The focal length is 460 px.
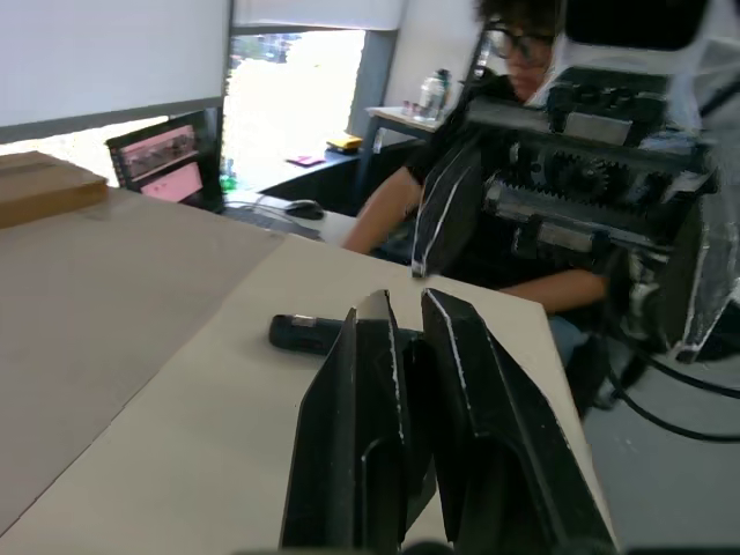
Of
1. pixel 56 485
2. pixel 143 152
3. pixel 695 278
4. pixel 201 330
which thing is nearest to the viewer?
pixel 695 278

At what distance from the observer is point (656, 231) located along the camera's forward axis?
128 millimetres

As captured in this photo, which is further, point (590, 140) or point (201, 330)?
point (201, 330)

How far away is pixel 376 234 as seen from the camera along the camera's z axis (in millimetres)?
978

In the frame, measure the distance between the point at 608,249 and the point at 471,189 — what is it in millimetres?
50

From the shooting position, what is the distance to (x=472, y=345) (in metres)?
0.072

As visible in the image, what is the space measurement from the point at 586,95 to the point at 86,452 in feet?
1.109

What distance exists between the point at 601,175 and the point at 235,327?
36.3 centimetres

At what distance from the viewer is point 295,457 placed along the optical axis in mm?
61

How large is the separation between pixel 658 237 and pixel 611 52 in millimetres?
59

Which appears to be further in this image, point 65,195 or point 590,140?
point 65,195

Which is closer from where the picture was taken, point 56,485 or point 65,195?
point 56,485

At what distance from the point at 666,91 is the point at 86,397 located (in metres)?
0.380

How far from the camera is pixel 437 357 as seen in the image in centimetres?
7.4

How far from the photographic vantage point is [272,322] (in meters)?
0.428

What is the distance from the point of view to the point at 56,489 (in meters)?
0.266

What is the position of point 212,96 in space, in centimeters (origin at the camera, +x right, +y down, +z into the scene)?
(-32.9, -37.5, 96.3)

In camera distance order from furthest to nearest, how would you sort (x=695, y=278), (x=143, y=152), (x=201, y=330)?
1. (x=143, y=152)
2. (x=201, y=330)
3. (x=695, y=278)

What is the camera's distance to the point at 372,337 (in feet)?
0.243

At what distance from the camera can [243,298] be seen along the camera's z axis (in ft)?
1.558

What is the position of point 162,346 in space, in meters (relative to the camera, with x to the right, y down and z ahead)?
(-0.176, 0.063, 0.389)

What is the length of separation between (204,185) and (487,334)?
958mm

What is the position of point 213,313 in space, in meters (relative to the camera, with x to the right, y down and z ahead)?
(-0.150, 0.040, 0.442)
